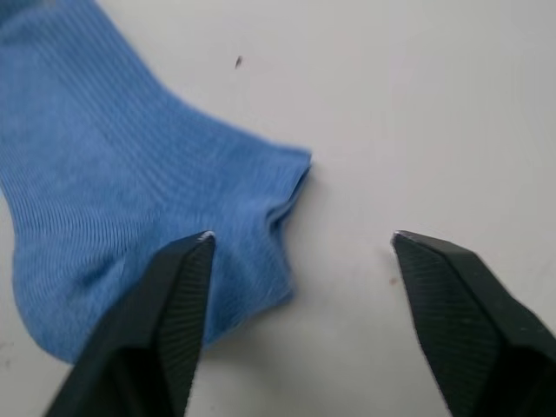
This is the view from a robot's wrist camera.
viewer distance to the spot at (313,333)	11 cm
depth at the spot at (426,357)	8 cm
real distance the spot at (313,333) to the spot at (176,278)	6 cm
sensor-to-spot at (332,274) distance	12 cm
